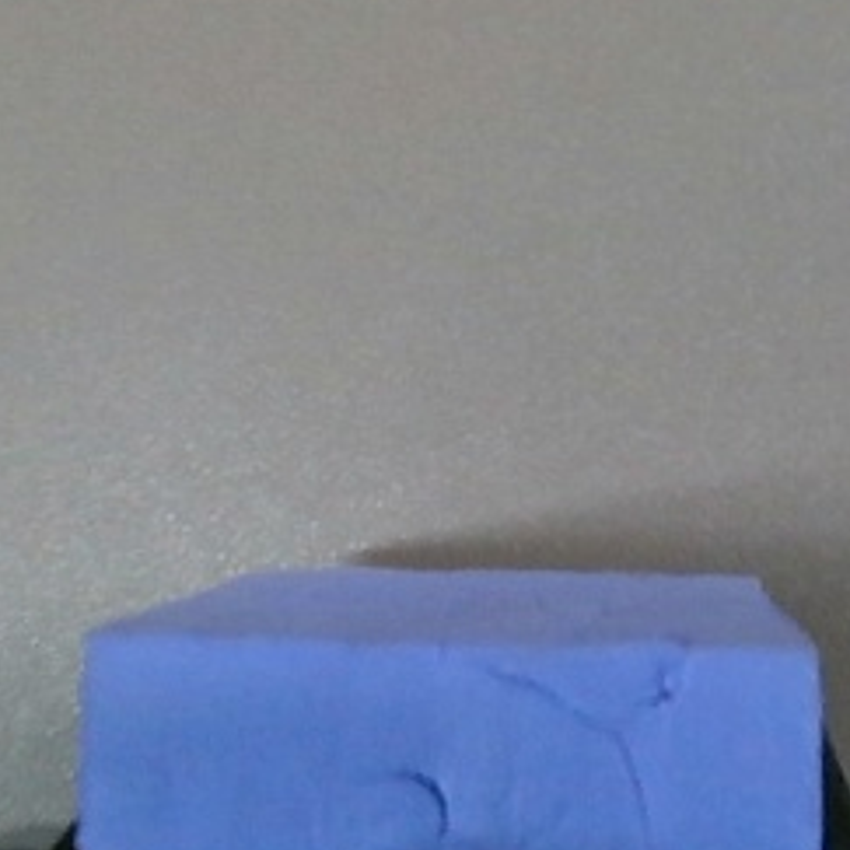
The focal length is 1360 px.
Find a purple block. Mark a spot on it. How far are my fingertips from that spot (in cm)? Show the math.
Where the fingertips would meet: at (493, 725), depth ≈ 16.4 cm
Purple block: at (414, 820), depth ≈ 10.4 cm
Ahead = object depth − fingertip depth = 10.4 − 16.4 = -6.0 cm
Right of the fingertips ≈ -0.2 cm
Down from the fingertips ≈ -1.4 cm
Distance = √(ahead² + right² + down²) = √((-6.0)² + (-0.2)² + (-1.4)²) = 6.2 cm
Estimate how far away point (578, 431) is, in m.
0.176
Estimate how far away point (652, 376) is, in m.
0.175
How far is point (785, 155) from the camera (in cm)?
17.5
